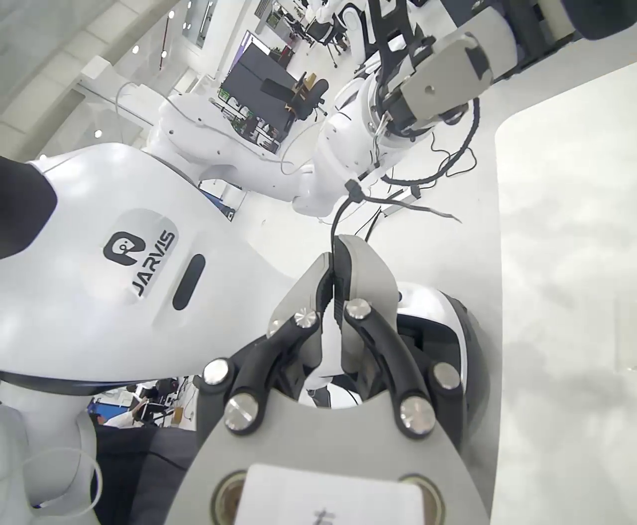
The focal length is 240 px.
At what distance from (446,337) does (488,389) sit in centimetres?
34.6

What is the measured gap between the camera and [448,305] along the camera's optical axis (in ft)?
2.594

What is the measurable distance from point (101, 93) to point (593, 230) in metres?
6.231

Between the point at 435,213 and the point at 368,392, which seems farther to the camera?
the point at 435,213

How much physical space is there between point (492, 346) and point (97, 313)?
1.196 meters

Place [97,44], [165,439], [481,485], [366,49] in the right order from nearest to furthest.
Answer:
[165,439]
[481,485]
[366,49]
[97,44]

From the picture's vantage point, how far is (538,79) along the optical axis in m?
1.297

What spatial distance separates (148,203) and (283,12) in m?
5.958

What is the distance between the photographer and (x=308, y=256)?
2.317m

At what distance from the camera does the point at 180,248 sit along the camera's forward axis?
0.269 m

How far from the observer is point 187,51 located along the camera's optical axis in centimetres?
533.8

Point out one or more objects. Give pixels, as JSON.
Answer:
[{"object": "thin black plastic zip tie", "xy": [350, 192]}]

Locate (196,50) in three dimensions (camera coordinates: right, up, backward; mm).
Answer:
(-3135, 4748, -5355)

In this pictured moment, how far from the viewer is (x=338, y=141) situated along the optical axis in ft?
0.948

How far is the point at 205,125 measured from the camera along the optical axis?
356mm

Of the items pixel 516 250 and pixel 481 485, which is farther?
pixel 481 485

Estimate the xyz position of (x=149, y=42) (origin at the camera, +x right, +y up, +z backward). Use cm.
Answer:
(-384.9, 447.0, -466.5)

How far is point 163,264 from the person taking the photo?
0.824 ft
